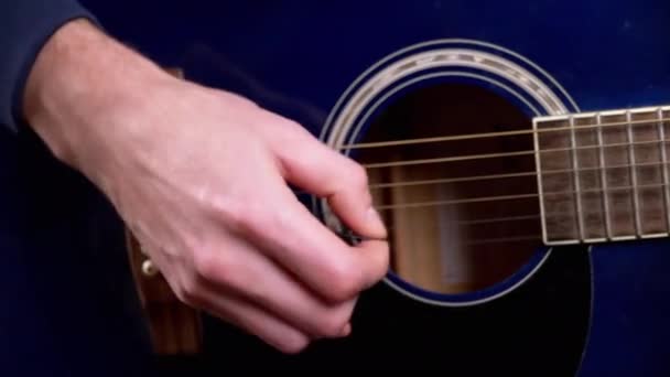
Give me the range from the camera to the fret at [649, 172].
=> 52.3 cm
Give me the range from the camera to the sound hole.
=> 60.5 cm
Give me the range from the camera to the spot at [619, 14].
=> 52.8 cm
Give me the range from the camera to the spot at [278, 196].
=> 42.1 cm
Give me the range from the camera to the spot at [40, 58].
=> 47.9 cm
Give me the range from the camera to the spot at [183, 110].
=> 43.6 cm
How much is the distance from the fret at [649, 172] to the sound hole at [456, 192]?
=> 11.3 cm
